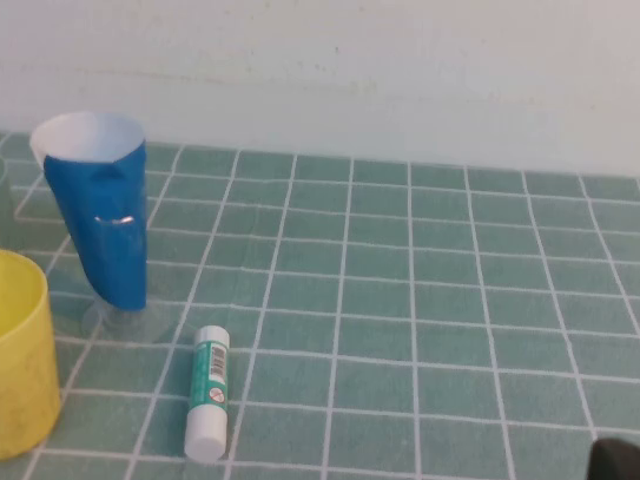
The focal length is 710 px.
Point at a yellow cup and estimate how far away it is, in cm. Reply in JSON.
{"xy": [10, 355], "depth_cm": 31.5}
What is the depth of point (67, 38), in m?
0.579
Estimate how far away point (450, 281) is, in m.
0.504
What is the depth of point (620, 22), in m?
0.552
